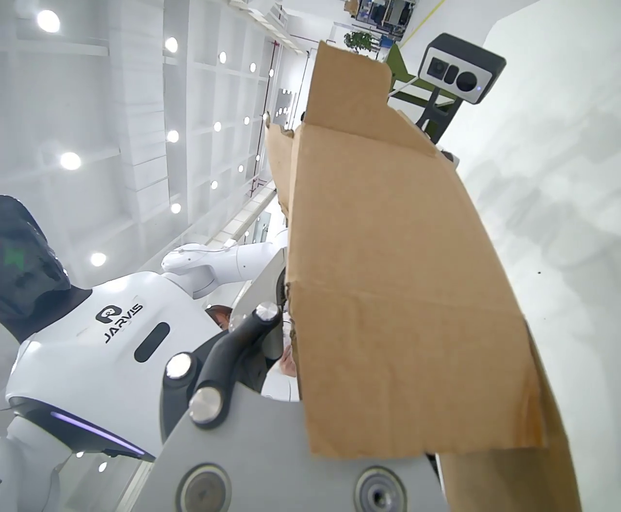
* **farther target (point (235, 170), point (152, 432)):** point (235, 170)
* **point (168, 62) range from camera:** 374 cm
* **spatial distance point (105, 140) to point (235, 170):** 302 cm
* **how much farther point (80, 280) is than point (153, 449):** 311 cm
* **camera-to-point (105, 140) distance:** 347 cm
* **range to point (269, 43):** 551 cm
